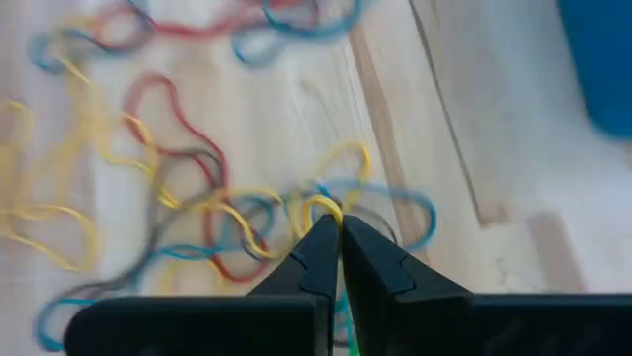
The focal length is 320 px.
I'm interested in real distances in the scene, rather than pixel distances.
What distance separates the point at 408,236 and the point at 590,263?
0.316 feet

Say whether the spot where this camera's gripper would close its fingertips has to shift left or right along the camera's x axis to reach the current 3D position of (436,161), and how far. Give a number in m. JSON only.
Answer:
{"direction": "right", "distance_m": 0.061}

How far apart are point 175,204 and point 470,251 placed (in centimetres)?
17.3

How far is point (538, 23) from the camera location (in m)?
0.199

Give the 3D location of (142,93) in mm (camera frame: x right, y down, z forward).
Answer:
(-113, -55, 210)

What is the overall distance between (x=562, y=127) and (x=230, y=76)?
20.3 centimetres

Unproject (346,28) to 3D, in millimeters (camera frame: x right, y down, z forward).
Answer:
(21, -96, 208)

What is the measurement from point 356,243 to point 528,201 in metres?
0.145

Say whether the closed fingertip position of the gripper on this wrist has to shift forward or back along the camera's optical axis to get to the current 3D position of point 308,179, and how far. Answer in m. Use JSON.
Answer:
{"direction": "forward", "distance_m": 0.082}

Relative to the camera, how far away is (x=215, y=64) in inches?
8.28

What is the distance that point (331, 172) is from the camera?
19.1 centimetres

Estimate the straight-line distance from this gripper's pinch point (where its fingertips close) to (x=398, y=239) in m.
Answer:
0.082

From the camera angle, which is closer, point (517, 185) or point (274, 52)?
point (517, 185)

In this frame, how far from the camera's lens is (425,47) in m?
0.201

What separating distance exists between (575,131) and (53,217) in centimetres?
31.9

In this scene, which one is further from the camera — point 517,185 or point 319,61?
point 319,61

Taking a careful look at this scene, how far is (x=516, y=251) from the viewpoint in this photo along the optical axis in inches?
6.87

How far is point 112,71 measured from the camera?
8.47 inches

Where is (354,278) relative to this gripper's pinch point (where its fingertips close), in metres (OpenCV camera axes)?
(0.000, 0.010, -0.020)

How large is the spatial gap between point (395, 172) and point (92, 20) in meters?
0.233

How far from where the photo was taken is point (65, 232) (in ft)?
0.644

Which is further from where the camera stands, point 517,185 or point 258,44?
point 258,44

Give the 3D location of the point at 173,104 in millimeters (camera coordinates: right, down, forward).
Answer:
(-91, -47, 207)

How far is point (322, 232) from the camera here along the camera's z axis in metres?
0.089

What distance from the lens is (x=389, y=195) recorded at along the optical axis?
0.186 m
